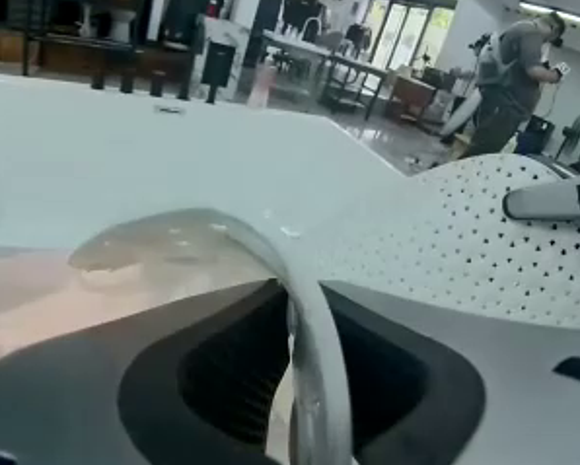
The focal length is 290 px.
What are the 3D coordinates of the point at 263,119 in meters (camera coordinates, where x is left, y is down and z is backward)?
(0.102, -0.424, -1.061)

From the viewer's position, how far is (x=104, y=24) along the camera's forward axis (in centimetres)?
225.0

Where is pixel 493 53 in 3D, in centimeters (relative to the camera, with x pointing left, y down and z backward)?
(-144.3, -113.1, -153.3)

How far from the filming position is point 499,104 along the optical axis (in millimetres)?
1623

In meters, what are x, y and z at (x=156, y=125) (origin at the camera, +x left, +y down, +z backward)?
(0.396, -0.295, -0.780)

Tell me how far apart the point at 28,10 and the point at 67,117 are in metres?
2.17

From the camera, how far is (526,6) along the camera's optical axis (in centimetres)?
288.0

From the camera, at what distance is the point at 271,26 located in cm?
295.1

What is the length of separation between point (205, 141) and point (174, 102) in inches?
10.47

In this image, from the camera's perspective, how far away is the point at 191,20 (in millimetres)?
2568

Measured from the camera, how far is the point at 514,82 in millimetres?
1494

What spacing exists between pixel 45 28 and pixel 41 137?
8.893ft

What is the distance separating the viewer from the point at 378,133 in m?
3.59

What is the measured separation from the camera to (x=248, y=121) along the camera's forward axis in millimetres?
1005

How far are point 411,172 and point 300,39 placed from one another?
2096 millimetres

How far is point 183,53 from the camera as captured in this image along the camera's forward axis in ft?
8.95
